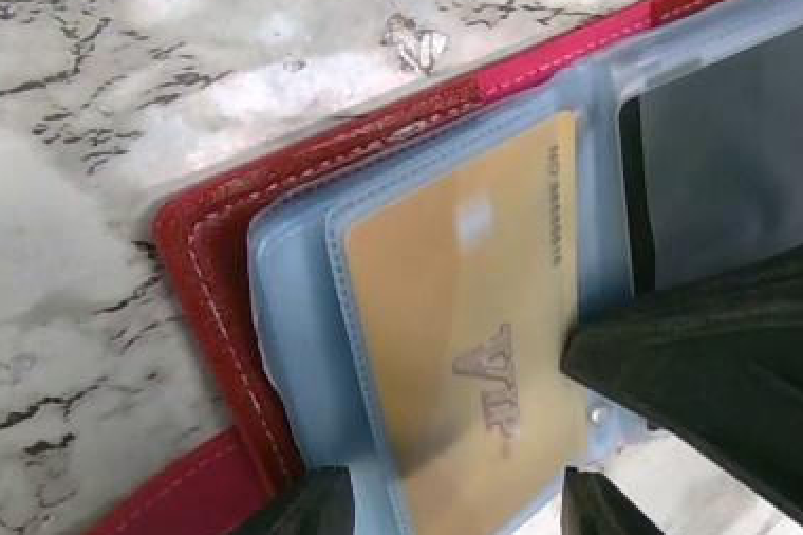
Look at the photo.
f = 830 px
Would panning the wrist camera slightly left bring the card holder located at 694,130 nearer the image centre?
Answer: no
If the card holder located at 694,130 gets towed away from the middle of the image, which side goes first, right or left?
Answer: right
